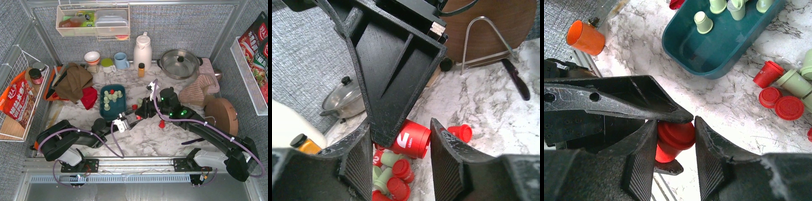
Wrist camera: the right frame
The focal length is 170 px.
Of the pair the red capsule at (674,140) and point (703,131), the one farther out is the red capsule at (674,140).
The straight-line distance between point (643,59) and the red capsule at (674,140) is 37 cm.
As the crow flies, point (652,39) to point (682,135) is 38 cm.
